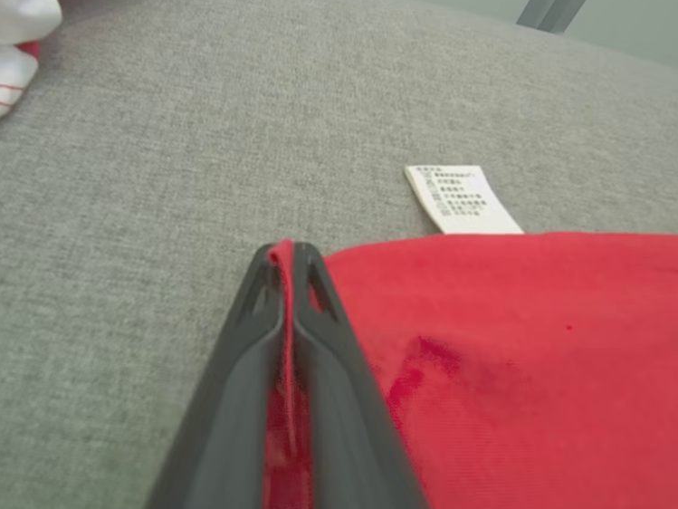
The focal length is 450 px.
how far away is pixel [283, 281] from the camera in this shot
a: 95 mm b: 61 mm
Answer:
a
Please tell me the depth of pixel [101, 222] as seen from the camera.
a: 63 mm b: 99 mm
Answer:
b
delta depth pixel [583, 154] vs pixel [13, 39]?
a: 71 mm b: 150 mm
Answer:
a
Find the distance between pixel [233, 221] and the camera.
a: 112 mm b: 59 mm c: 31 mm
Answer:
a
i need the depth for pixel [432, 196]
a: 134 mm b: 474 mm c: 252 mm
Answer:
a
